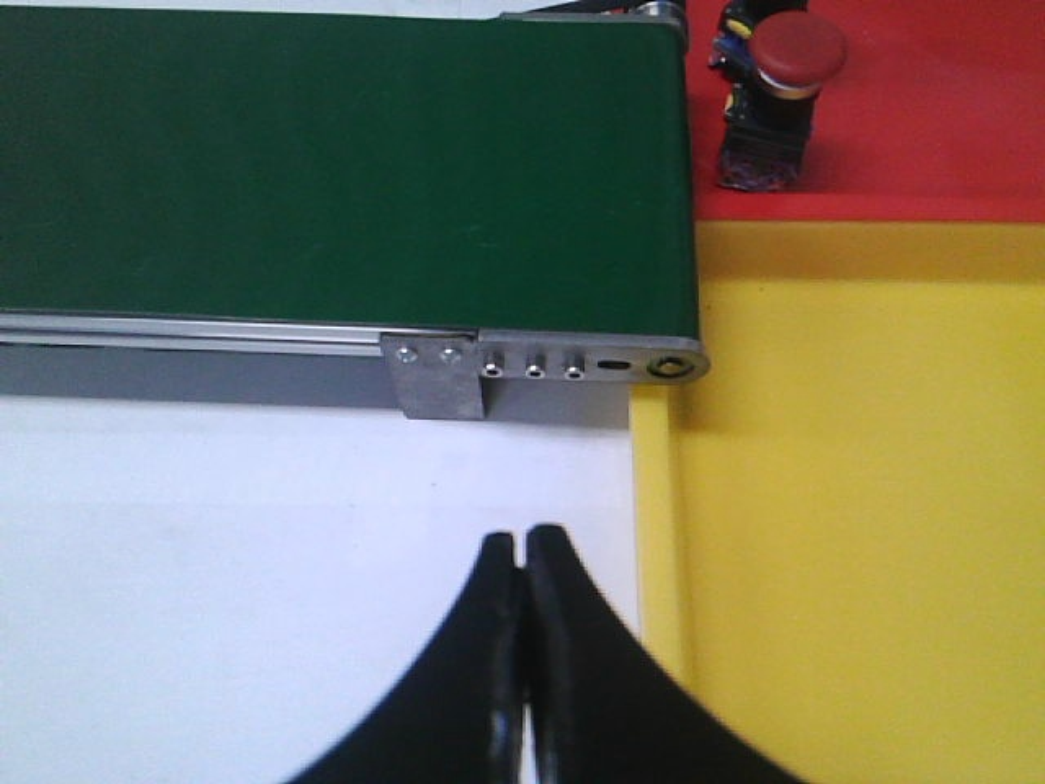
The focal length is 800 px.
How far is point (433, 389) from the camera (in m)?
0.316
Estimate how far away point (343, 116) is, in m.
0.323
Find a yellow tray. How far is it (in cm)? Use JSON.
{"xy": [843, 489], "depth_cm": 32.1}
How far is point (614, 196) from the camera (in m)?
0.305
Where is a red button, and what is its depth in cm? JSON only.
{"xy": [795, 48], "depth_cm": 32.3}
